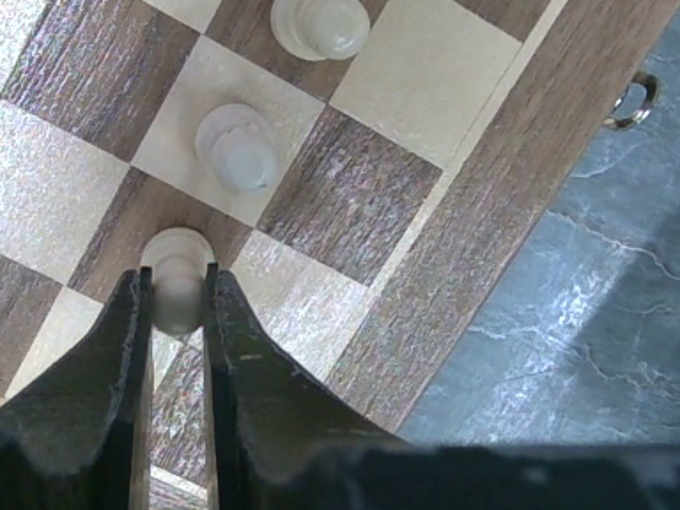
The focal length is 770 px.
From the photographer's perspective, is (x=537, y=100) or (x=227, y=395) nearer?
(x=227, y=395)

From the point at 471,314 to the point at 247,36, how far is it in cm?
8.2

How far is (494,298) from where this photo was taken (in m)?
0.213

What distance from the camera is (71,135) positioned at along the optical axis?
149mm

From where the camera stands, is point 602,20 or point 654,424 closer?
point 602,20

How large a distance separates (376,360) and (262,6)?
0.084 meters

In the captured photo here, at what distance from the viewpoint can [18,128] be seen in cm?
14.6

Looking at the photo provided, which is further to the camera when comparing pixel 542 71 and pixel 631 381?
pixel 631 381

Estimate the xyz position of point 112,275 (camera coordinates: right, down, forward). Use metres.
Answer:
(-0.049, 0.005, 0.161)

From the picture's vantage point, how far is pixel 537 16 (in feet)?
0.543

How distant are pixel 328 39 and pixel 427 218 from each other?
5.7 centimetres

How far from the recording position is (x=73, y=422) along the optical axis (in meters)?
0.075

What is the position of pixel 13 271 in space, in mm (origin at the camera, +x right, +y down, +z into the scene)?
(-70, 4, 156)

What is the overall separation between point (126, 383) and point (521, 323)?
5.78 inches

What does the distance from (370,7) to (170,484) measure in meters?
0.117

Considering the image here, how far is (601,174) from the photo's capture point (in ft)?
0.684

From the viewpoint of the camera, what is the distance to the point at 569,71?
6.74 inches

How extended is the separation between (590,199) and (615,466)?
182 mm

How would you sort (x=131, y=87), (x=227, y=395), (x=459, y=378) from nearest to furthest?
1. (x=227, y=395)
2. (x=131, y=87)
3. (x=459, y=378)

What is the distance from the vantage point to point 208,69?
0.499 feet

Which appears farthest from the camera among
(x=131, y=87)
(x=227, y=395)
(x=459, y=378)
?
(x=459, y=378)

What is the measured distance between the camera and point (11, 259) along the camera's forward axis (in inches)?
6.08

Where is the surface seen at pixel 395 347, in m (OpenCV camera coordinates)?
(0.012, 0.021, 0.183)
